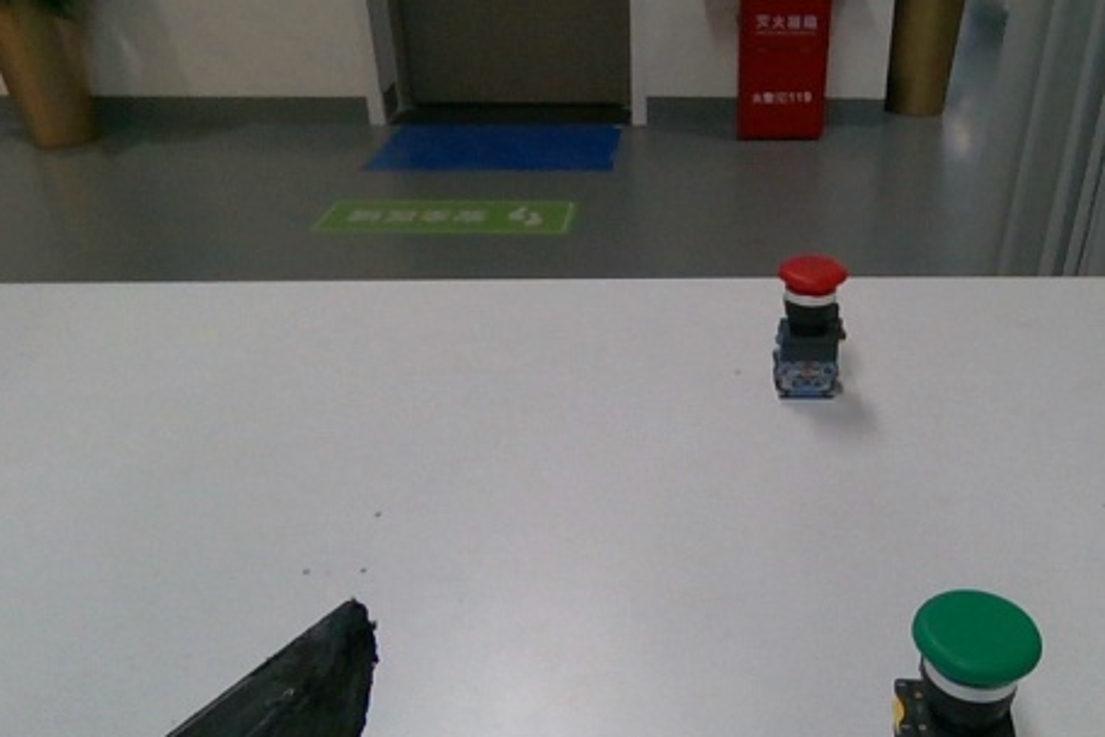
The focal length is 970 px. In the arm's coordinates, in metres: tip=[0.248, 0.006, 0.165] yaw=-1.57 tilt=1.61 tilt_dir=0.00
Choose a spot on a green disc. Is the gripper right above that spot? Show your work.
Green disc: at (977, 636)
Going straight down, the gripper lands: below the picture
Offset right in the picture ≈ 0.071 m
Offset up in the picture ≈ 0.132 m
Picture right, in the arm's axes = (cos(yaw), sin(yaw)) = (cos(-1.57), sin(-1.57)) = (0.001, -1.000)
Picture up, in the arm's axes = (-sin(yaw), cos(yaw)) = (1.000, 0.001)
Move = offset right × picture right + offset up × picture up = 0.071 × (0.001, -1.000) + 0.132 × (1.000, 0.001) = (0.132, -0.071) m
Target = tip + move = (0.248, 0.006) + (0.132, -0.071) = (0.380, -0.065) m
Length of the move = √(0.132² + (-0.071)²) = 0.150 m
Lined up (within 0.02 m)? 0.150 ≥ 0.02, so no
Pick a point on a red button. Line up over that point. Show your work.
Red button: at (810, 272)
Going straight down, the gripper lands: below the picture
Offset right in the picture ≈ 0.056 m
Offset up in the picture ≈ 0.418 m
Picture right, in the arm's axes = (cos(yaw), sin(yaw)) = (cos(-1.57), sin(-1.57)) = (0.001, -1.000)
Picture up, in the arm's axes = (-sin(yaw), cos(yaw)) = (1.000, 0.001)
Move = offset right × picture right + offset up × picture up = 0.056 × (0.001, -1.000) + 0.418 × (1.000, 0.001) = (0.418, -0.056) m
Target = tip + move = (0.248, 0.006) + (0.418, -0.056) = (0.666, -0.050) m
Length of the move = √(0.418² + (-0.056)²) = 0.422 m
Already lined up (within 0.02 m)? 0.422 ≥ 0.02, so no
